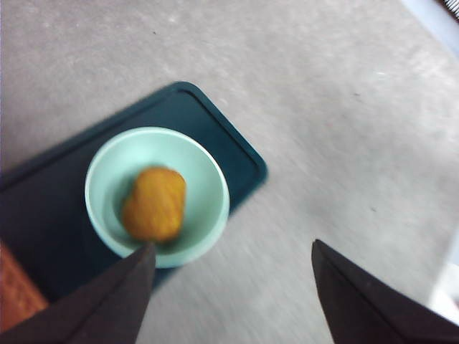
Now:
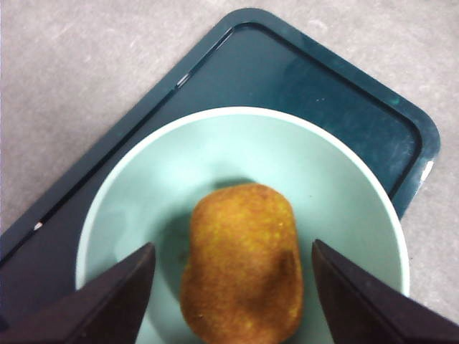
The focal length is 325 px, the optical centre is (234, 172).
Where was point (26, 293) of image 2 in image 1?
[28, 199]
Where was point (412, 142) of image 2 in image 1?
[253, 173]
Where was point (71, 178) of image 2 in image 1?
[67, 144]
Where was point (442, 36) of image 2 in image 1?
[285, 126]
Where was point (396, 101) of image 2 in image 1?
[252, 152]
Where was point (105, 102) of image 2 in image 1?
[93, 108]
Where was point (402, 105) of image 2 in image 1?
[254, 155]
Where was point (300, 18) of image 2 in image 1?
[214, 95]
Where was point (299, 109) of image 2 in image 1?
[202, 142]
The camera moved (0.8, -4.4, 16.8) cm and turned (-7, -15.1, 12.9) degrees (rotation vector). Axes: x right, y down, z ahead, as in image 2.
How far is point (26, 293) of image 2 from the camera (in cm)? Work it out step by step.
Match in image 1: (28, 199)
Lens distortion: small
Corrected for the turn = (28, 199) rotated by (7, 15.1, -12.9) degrees = (139, 189)
Shift in x = 139 - 26 = 113 px
Pixels from centre = 139 - 234 = -95 px
Depth = (focal length * move right - pixels from centre * move ahead) / shift = (325 * 0.8 - (-95) * 16.8) / 113 = (260 - (-1596)) / 113 = 1856 / 113 = 16.4 cm
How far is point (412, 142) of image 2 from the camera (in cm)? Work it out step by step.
Match in image 1: (253, 173)
Lens distortion: small
Corrected for the turn = (253, 173) rotated by (7, 15.1, -12.9) degrees = (337, 118)
Shift in x = 337 - 412 = -75 px
Pixels from centre = 337 - 234 = 103 px
Depth = (focal length * move right - pixels from centre * move ahead) / shift = (325 * 0.8 - 103 * 16.8) / (-75) = (260 - 1730.4) / (-75) = -1470.4 / (-75) = 19.6 cm
